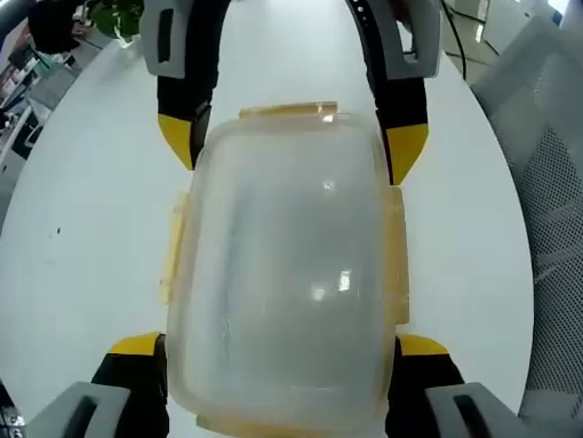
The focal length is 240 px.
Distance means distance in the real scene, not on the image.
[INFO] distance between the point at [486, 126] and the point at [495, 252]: 147 mm
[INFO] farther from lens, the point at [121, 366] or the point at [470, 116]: The point at [470, 116]
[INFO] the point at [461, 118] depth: 200 mm
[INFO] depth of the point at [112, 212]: 235 mm
